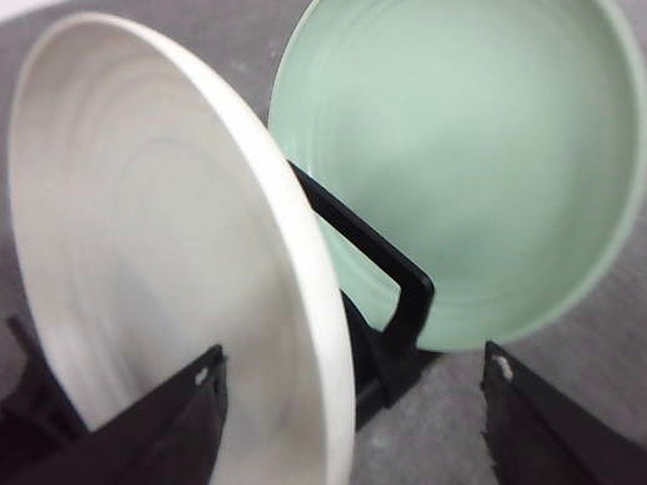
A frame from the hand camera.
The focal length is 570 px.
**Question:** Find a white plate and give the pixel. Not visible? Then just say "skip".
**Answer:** [152, 250]

